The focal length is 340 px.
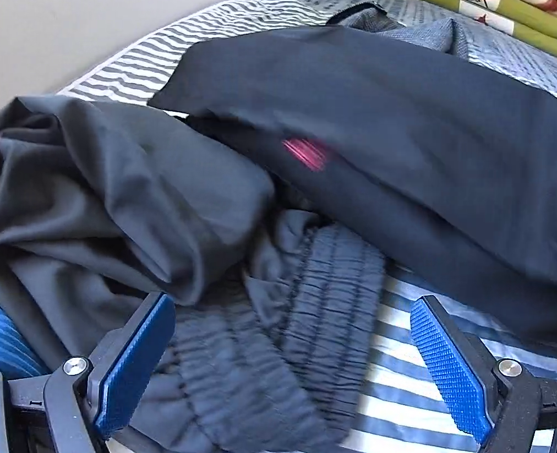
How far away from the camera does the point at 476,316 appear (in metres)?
0.208

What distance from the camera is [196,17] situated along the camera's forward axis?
23.43 inches

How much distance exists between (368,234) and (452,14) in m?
1.162

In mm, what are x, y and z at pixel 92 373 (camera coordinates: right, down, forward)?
(-44, 35, 67)

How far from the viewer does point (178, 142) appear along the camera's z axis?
0.224m

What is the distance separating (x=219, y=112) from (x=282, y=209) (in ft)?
0.277

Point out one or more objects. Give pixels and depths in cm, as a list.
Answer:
- gathered elastic waistband (291,311): 19.5 cm
- crumpled grey garment (98,184): 17.6 cm

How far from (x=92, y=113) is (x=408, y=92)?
0.200 m

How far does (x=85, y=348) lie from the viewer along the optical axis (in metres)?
0.144

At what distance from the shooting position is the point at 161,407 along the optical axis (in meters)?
0.144

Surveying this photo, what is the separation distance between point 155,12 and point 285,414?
0.631 metres

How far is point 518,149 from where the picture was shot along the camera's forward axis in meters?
0.162

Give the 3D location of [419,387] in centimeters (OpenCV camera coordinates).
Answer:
(8.5, 10.0, 18.0)

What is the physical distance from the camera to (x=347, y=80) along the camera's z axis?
0.672 ft

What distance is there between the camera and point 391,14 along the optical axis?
74.7 cm

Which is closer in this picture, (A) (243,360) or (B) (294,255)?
(A) (243,360)

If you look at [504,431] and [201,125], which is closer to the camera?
[504,431]

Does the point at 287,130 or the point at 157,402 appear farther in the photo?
the point at 287,130
